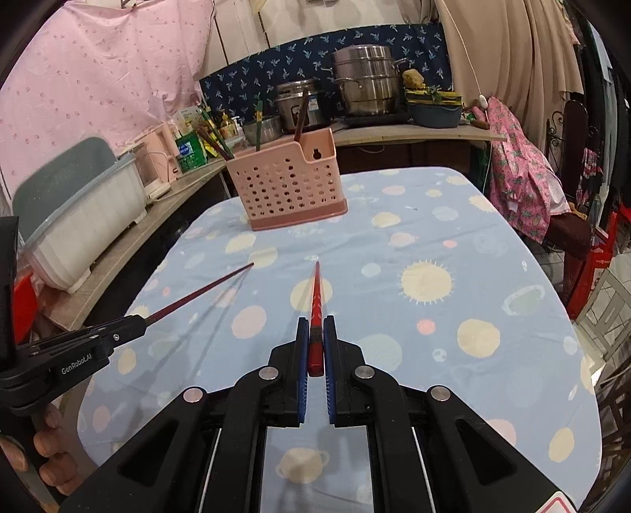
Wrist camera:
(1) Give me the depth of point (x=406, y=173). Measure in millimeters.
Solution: 509 millimeters
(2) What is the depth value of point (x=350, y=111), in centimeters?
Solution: 89.3 centimeters
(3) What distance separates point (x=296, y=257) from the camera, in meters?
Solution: 0.354 meters
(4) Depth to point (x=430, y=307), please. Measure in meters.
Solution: 0.236 meters
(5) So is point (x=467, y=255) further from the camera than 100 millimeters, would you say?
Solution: yes
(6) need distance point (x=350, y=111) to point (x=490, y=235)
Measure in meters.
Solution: 0.867 meters
